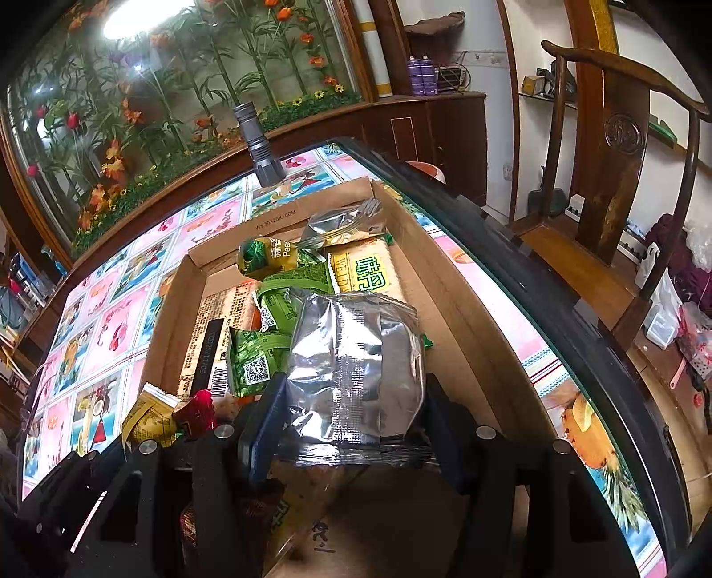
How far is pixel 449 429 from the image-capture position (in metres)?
0.079

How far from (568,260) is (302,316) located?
2.143ft

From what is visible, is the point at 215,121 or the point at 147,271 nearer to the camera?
the point at 147,271

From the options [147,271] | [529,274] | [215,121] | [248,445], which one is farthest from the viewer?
[215,121]

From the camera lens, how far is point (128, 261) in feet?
1.345

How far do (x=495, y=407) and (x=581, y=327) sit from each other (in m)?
0.085

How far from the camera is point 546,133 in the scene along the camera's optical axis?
0.756 m

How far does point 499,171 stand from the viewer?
125.0 cm

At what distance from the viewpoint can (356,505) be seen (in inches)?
4.09

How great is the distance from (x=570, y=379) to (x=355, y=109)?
52.24 inches

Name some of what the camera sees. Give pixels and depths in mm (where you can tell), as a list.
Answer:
- wooden chair (614, 187)
- yellow-green packet (370, 271): 176 mm
- box (450, 307): 153 mm
- silver foil packet (356, 369): 109 mm

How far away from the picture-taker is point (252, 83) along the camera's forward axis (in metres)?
0.873

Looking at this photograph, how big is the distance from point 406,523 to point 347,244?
0.595ft

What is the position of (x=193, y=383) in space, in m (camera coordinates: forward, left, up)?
(0.148, 0.100, -0.048)

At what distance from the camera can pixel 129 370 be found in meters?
0.205

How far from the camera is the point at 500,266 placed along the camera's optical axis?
0.181 meters

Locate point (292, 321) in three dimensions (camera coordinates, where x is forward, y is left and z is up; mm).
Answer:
(143, 31, -8)

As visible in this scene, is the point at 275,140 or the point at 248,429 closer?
the point at 248,429
